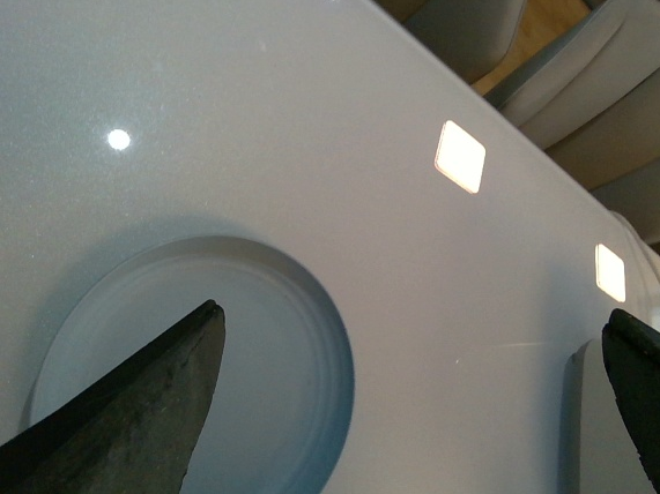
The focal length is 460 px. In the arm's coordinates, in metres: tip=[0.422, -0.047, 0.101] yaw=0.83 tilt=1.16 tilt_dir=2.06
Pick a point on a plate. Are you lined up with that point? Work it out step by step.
Plate: at (273, 436)
Spot straight below the gripper: (116, 420)
Gap right in the picture ≈ 0.106 m
Gap up in the picture ≈ -0.002 m
Picture right, in the arm's axes = (cos(yaw), sin(yaw)) = (cos(0.83), sin(0.83)) = (0.675, 0.738)
Picture up, in the arm's axes = (-sin(yaw), cos(yaw)) = (-0.738, 0.675)
Move = gap right * picture right + gap up * picture up = 0.106 * (0.675, 0.738) + (-0.002) * (-0.738, 0.675) = (0.073, 0.077) m
Goal = tip + move = (0.422, -0.047) + (0.073, 0.077) = (0.495, 0.030) m
Distance to move = sqrt(0.073^2 + 0.077^2) = 0.106 m
Lined up (within 0.02 m)? 0.106 >= 0.02, so no
